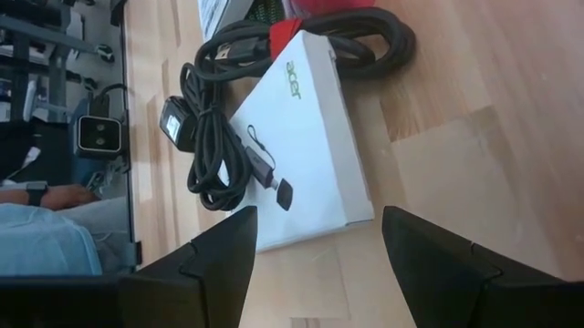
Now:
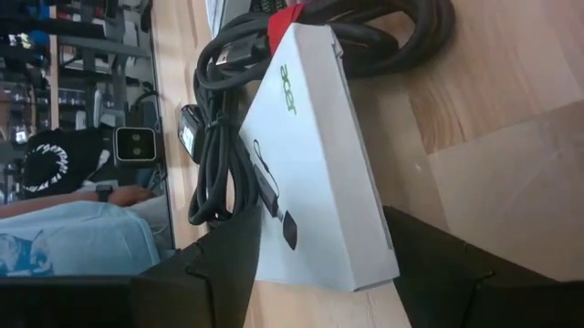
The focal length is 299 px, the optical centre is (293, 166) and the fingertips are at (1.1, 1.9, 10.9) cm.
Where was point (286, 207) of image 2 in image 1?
[282, 176]
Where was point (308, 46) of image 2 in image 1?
[312, 48]
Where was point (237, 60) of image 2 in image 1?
[238, 57]
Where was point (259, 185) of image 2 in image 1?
[252, 164]
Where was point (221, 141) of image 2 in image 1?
[215, 126]
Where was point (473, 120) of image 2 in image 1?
[424, 117]
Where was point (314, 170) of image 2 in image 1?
[316, 142]
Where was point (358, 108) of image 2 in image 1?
[346, 100]
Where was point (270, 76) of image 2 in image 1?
[274, 71]
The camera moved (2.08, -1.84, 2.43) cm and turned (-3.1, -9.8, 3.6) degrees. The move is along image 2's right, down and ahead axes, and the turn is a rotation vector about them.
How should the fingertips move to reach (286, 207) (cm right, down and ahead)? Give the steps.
Match in image 1: (282, 176)
Lens distortion: small
With the camera's turn undone = (282, 176) rotated by (3.1, 9.8, -3.6) degrees = (334, 159)
Parallax in x = 334 - 286 = 48 px
Pixels from centre = 334 - 293 = 41 px
Depth = (focal length * move right - pixels from centre * move ahead) / parallax = (299 * 2.08 - 41 * 2.43) / 48 = (621.92 - 99.63) / 48 = 522.29 / 48 = 10.9 cm
Right of the camera = (x - centre x) * depth / focal length = (286 - 293) * 10.9 / 299 = -0.3 cm
Down from the camera = (y - centre y) * depth / focal length = (207 - 166) * 10.9 / 299 = 1.5 cm
Offset = (right, down, depth) - fingertips = (-0.3, 1.5, 10.9) - (1.1, 1.9, 10.9) = (-1.4, -0.4, 0.0) cm
Between the fingers? yes
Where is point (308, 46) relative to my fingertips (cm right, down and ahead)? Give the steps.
Match in image 1: (312, 48)
Lens distortion: small
With the camera's turn undone = (312, 48) rotated by (3.1, 9.8, -3.6) degrees = (357, 23)
Parallax in x = 357 - 308 = 49 px
Pixels from centre = 357 - 293 = 64 px
Depth = (focal length * move right - pixels from centre * move ahead) / parallax = (299 * 2.08 - 64 * 2.43) / 49 = (621.92 - 155.52) / 49 = 466.4 / 49 = 9.5 cm
Right of the camera = (x - centre x) * depth / focal length = (308 - 293) * 9.5 / 299 = 0.5 cm
Down from the camera = (y - centre y) * depth / focal length = (46 - 166) * 9.5 / 299 = -3.8 cm
Offset = (right, down, depth) - fingertips = (0.5, -3.8, 9.5) - (1.1, 1.9, 10.9) = (-0.6, -5.7, -1.4) cm
Between the fingers? no
